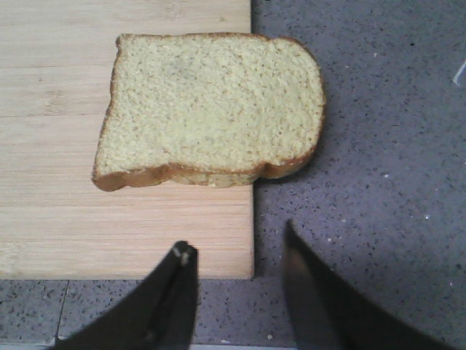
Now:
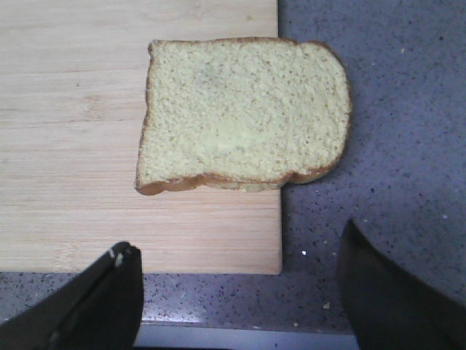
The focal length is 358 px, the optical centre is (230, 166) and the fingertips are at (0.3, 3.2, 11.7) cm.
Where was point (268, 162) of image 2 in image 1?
[239, 153]
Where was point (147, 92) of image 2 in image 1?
[112, 84]
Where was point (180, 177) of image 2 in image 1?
[142, 167]
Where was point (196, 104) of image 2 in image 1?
[163, 95]
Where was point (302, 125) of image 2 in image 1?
[275, 116]
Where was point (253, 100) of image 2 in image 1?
[224, 92]
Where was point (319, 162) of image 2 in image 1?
[292, 153]
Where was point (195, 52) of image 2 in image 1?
[165, 45]
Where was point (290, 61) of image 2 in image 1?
[262, 55]
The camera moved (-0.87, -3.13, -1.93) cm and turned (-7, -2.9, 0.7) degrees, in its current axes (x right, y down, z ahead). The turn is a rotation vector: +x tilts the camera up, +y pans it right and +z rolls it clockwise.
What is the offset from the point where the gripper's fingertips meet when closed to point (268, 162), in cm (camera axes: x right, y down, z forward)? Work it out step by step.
Match in image 1: (239, 153)
Lens distortion: small
Corrected for the turn = (239, 153) rotated by (7, 2.9, -0.7) degrees = (257, 108)
Shift in y = 108 - 162 = -54 px
Pixels from centre = 108 - 166 = -58 px
Depth = (focal length · move down - pixels from centre · move ahead) / shift = (358 · (-3.13) - (-58) · (-1.93)) / (-54) = (-1120.54 - 111.94) / (-54) = -1232.48 / (-54) = 22.8 cm
Right of the camera = (x - centre x) · depth / focal length = (268 - 230) · 22.8 / 358 = 2.4 cm
Down from the camera = (y - centre y) · depth / focal length = (162 - 166) · 22.8 / 358 = -0.3 cm
Offset = (right, down, depth) - fingertips = (2.4, -0.3, 22.8) - (0.3, 3.2, 11.7) = (2.1, -3.5, 11.1) cm
Would the fingertips close on that exact spot? no
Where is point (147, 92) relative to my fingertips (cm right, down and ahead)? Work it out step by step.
Match in image 1: (112, 84)
Lens distortion: small
Corrected for the turn = (112, 84) rotated by (7, 2.9, -0.7) degrees = (127, 39)
Shift in y = 39 - 92 = -53 px
Pixels from centre = 39 - 166 = -127 px
Depth = (focal length · move down - pixels from centre · move ahead) / shift = (358 · (-3.13) - (-127) · (-1.93)) / (-53) = (-1120.54 - 245.11) / (-53) = -1365.65 / (-53) = 25.8 cm
Right of the camera = (x - centre x) · depth / focal length = (147 - 230) · 25.8 / 358 = -6.0 cm
Down from the camera = (y - centre y) · depth / focal length = (92 - 166) · 25.8 / 358 = -5.3 cm
Offset = (right, down, depth) - fingertips = (-6.0, -5.3, 25.8) - (0.3, 3.2, 11.7) = (-6.3, -8.5, 14.1) cm
Would the fingertips close on that exact spot? no
